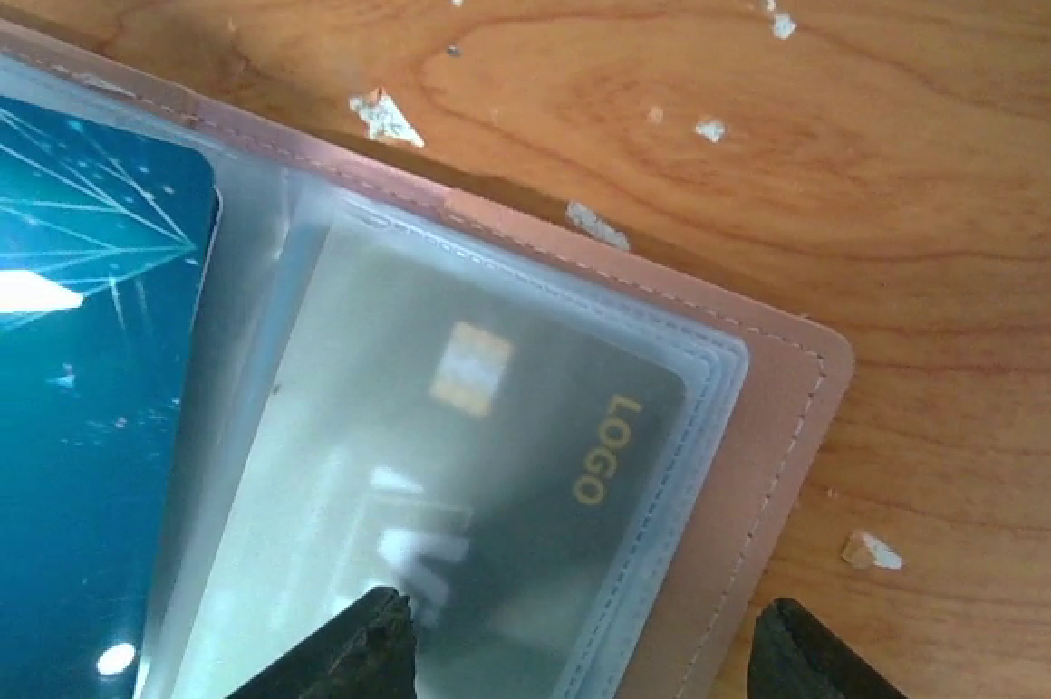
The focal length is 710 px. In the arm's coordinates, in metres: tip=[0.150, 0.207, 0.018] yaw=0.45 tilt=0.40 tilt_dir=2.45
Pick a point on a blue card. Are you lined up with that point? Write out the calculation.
Blue card: pixel (82, 408)
Going straight down, the gripper lands at: (600, 599)
Gap right in the picture ≈ -0.066 m
Gap up in the picture ≈ 0.030 m
Picture right, in the arm's axes = (cos(yaw), sin(yaw)) = (cos(0.45), sin(0.45)) = (0.900, 0.435)
Picture up, in the arm's axes = (-sin(yaw), cos(yaw)) = (-0.435, 0.900)
Move = gap right × picture right + gap up × picture up = -0.066 × (0.900, 0.435) + 0.030 × (-0.435, 0.900) = (-0.072, -0.002) m
Goal = tip + move = (0.150, 0.207) + (-0.072, -0.002) = (0.078, 0.205) m
Length of the move = √((-0.072)² + (-0.002)²) = 0.072 m
Lined up (within 0.02 m)? 0.072 ≥ 0.02, so no
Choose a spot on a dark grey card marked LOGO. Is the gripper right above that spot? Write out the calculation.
Dark grey card marked LOGO: pixel (528, 478)
Going straight down, the gripper lands at: (600, 599)
Gap right in the picture ≈ -0.010 m
Gap up in the picture ≈ 0.018 m
Picture right, in the arm's axes = (cos(yaw), sin(yaw)) = (cos(0.45), sin(0.45)) = (0.900, 0.435)
Picture up, in the arm's axes = (-sin(yaw), cos(yaw)) = (-0.435, 0.900)
Move = gap right × picture right + gap up × picture up = -0.010 × (0.900, 0.435) + 0.018 × (-0.435, 0.900) = (-0.017, 0.012) m
Goal = tip + move = (0.150, 0.207) + (-0.017, 0.012) = (0.133, 0.219) m
Length of the move = √((-0.017)² + 0.012²) = 0.021 m
Lined up (within 0.02 m)? 0.021 ≥ 0.02, so no
